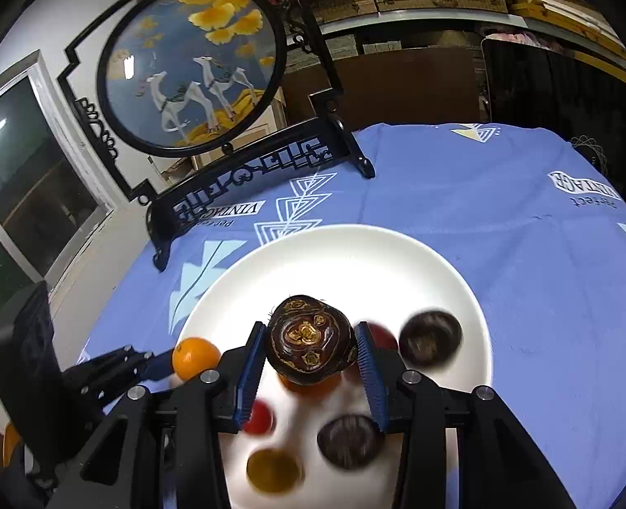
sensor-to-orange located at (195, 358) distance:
14 cm
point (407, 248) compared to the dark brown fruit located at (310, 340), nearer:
the dark brown fruit located at (310, 340)
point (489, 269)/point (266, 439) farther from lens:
point (489, 269)
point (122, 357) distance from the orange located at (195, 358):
7 cm
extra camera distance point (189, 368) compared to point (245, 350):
4 cm
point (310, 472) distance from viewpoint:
13 cm
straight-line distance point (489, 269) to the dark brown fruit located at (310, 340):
19 cm
